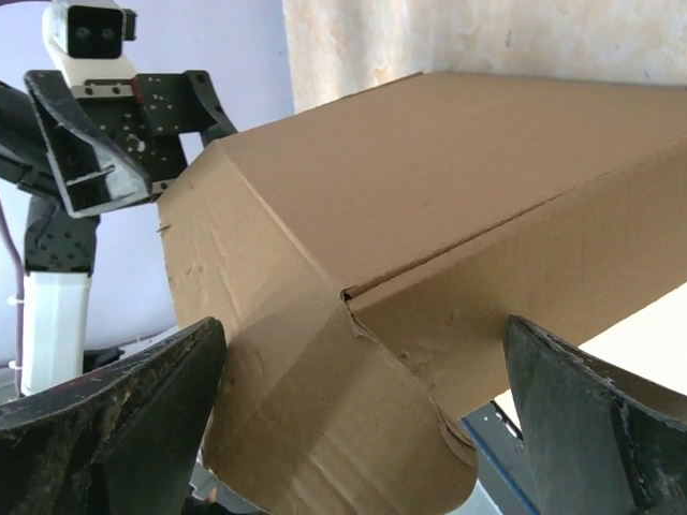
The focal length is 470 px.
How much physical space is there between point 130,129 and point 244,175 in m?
0.225

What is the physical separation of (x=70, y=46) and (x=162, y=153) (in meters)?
0.097

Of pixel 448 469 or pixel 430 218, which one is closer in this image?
pixel 448 469

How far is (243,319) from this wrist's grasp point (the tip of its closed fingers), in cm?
3.9

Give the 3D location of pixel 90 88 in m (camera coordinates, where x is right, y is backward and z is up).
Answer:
(-0.191, -0.366, 0.129)

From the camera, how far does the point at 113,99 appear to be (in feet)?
1.243

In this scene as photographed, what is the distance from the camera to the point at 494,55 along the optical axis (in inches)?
12.15

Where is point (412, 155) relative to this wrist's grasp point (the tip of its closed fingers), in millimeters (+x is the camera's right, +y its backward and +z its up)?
(22, -40, 63)

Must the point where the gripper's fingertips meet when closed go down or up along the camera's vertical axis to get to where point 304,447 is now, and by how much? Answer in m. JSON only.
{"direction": "down", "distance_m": 0.027}

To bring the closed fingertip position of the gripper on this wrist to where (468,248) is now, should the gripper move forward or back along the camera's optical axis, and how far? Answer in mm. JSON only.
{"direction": "back", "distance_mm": 25}

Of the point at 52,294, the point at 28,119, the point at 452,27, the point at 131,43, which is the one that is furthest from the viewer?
the point at 131,43

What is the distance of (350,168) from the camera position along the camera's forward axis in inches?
7.46

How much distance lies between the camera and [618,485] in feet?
0.251

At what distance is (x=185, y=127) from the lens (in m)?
0.402

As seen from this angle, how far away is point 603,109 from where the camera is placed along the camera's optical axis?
0.188 meters

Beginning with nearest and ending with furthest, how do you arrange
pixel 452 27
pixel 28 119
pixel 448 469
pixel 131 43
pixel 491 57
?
pixel 448 469, pixel 491 57, pixel 452 27, pixel 28 119, pixel 131 43

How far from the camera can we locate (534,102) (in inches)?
8.52

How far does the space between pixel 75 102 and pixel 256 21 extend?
0.478 metres

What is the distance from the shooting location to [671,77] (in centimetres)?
20.4

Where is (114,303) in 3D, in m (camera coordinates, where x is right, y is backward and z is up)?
(-0.427, -0.897, -0.086)

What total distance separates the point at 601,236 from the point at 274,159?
148 mm

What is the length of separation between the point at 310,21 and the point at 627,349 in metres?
0.538

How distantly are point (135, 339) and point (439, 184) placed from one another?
93.6 centimetres

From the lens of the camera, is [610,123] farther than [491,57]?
No

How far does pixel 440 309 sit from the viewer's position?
0.411 feet

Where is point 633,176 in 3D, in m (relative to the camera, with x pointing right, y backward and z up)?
(0.091, -0.139, 0.025)
